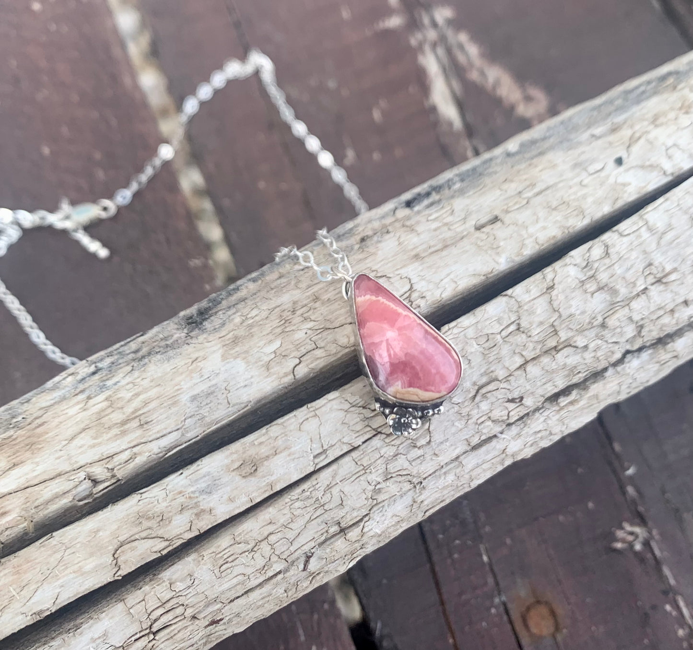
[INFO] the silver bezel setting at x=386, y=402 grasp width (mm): 15
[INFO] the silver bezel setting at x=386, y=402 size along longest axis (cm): 2.6
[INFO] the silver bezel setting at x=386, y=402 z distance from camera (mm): 115
